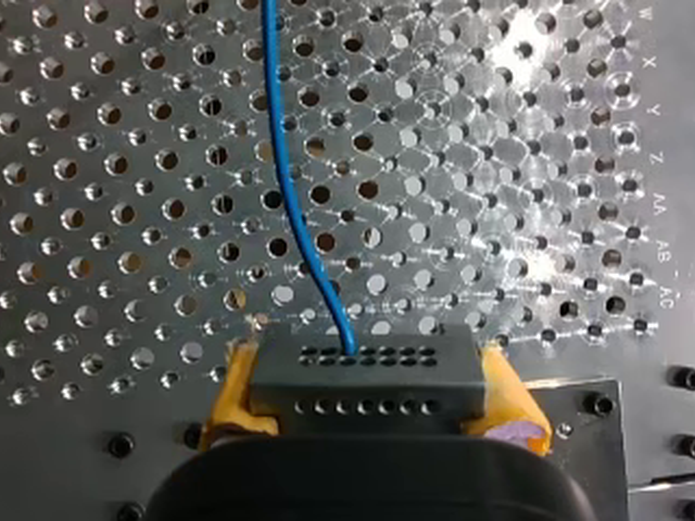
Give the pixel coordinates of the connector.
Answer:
(368, 367)

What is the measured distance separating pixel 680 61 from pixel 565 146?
60mm

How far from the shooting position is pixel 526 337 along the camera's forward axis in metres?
0.278

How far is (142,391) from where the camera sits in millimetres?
272

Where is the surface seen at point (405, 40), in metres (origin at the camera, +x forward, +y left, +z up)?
(0.270, -0.024, 0.090)

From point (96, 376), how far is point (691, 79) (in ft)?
0.911

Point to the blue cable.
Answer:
(296, 222)

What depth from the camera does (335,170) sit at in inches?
10.75

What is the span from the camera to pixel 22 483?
0.889 feet

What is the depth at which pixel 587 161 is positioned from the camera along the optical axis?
10.86 inches

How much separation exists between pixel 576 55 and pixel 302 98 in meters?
0.115

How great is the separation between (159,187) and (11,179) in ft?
0.194

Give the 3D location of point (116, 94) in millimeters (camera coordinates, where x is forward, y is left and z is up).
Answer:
(266, 92, 66)

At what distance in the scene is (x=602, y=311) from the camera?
279 millimetres

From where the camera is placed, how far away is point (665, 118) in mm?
277

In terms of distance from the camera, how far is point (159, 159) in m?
0.270
